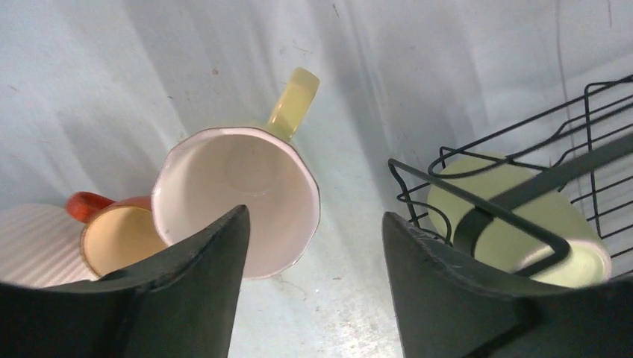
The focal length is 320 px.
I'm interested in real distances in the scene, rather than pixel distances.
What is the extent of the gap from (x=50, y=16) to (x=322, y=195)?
238mm

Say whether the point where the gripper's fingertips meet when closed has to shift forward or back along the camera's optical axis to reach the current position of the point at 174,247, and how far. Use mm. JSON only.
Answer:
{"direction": "back", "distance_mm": 53}

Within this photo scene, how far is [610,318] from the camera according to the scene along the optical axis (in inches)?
1.47

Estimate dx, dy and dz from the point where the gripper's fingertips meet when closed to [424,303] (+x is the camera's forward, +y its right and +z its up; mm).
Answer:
(-59, 32, -17)

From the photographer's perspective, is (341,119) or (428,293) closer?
(428,293)

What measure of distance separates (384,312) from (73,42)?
0.351 metres

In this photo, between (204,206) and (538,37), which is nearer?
(204,206)

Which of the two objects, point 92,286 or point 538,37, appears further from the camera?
point 538,37

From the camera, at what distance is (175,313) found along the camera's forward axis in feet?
0.240

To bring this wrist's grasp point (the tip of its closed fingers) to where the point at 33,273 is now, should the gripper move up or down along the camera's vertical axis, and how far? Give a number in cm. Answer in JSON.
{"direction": "down", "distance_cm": 3.9}

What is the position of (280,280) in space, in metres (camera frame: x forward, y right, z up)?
(0.301, -0.036, -0.094)

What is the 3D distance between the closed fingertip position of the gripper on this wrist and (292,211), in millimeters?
45

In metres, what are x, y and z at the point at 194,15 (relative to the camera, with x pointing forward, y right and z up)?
(0.234, -0.091, 0.122)

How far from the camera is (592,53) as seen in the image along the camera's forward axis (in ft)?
0.917

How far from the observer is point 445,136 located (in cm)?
28.4

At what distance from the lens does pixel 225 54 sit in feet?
0.801

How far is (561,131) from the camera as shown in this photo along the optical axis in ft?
0.970

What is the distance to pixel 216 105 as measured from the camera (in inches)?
9.96

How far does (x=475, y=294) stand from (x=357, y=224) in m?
0.235

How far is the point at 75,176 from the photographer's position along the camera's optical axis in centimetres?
25.4

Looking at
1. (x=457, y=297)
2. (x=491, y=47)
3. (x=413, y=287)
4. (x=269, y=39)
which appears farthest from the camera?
(x=491, y=47)

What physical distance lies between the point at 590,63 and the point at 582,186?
11.3cm

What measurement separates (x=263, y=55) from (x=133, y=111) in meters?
0.109

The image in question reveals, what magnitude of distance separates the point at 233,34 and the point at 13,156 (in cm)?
19.3

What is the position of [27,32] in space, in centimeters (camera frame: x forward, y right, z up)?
(22.4, -20.5, 10.4)

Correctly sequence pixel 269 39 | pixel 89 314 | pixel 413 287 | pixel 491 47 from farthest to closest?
pixel 491 47 → pixel 269 39 → pixel 413 287 → pixel 89 314

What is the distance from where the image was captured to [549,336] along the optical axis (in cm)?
4.7
